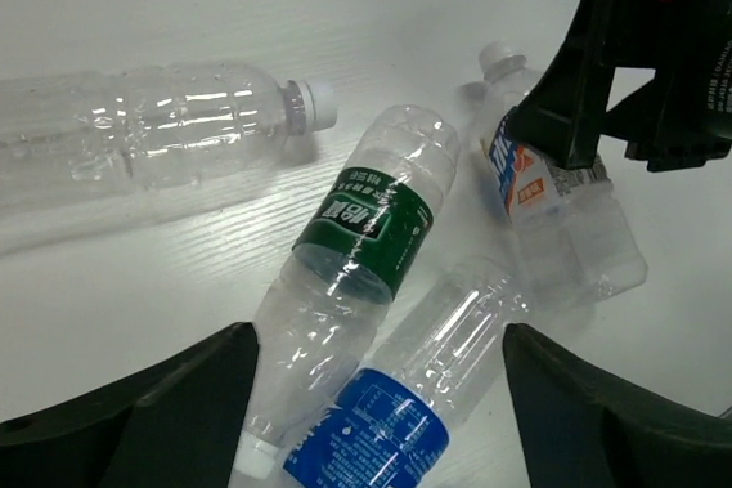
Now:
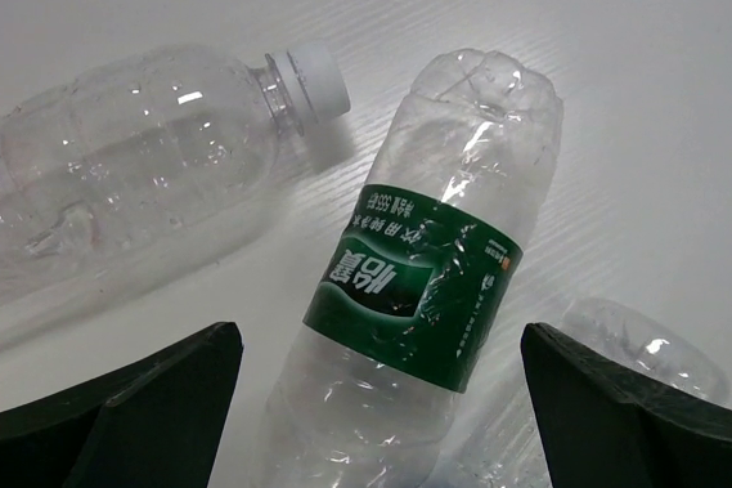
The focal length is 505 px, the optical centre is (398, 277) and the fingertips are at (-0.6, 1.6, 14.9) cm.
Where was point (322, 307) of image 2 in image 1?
[317, 230]
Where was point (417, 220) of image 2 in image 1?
[382, 187]
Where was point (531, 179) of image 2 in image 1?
[443, 180]
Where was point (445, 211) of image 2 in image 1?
[399, 185]
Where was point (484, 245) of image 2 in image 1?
[417, 208]
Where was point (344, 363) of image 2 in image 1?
[328, 265]
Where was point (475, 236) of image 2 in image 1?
[413, 202]
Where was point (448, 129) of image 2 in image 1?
[400, 143]
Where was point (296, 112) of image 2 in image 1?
[305, 119]
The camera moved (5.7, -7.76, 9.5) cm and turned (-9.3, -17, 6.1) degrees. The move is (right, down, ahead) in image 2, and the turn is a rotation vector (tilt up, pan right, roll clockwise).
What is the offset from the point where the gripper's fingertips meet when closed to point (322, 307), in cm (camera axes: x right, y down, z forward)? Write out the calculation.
Match in image 1: (317, 230)
Lens distortion: small
Corrected for the turn = (317, 230) rotated by (9.3, 17, -6.1) degrees = (459, 146)
Parallax in y = 146 − 307 = -161 px
Pixels from centre = 146 − 277 = -131 px
Depth = (focal length × move down − pixels from centre × move ahead) / parallax = (505 × (-7.76) − (-131) × 9.5) / (-161) = (-3918.8 − (-1244.5)) / (-161) = -2674.3 / (-161) = 16.6 cm
Right of the camera = (x − centre x) × depth / focal length = (322 − 398) × 16.6 / 505 = -2.5 cm
Down from the camera = (y − centre y) × depth / focal length = (307 − 277) × 16.6 / 505 = 1.0 cm
Offset = (right, down, depth) − fingertips = (-2.5, 1.0, 16.6) − (-0.6, 1.6, 14.9) = (-1.9, -0.6, 1.7) cm
If I closed now, would that point be between the fingertips? no
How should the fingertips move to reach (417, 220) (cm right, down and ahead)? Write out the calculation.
Match in image 1: (382, 187)
Lens distortion: small
Corrected for the turn = (382, 187) rotated by (9.3, 17, -6.1) degrees = (523, 88)
Parallax in y = 88 − 220 = -132 px
Pixels from centre = 88 − 277 = -189 px
Depth = (focal length × move down − pixels from centre × move ahead) / parallax = (505 × (-7.76) − (-189) × 9.5) / (-132) = (-3918.8 − (-1795.5)) / (-132) = -2123.3 / (-132) = 16.1 cm
Right of the camera = (x − centre x) × depth / focal length = (417 − 398) × 16.1 / 505 = 0.6 cm
Down from the camera = (y − centre y) × depth / focal length = (220 − 277) × 16.1 / 505 = -1.8 cm
Offset = (right, down, depth) − fingertips = (0.6, -1.8, 16.1) − (-0.6, 1.6, 14.9) = (1.2, -3.4, 1.2) cm
If I closed now, would that point be between the fingertips? no
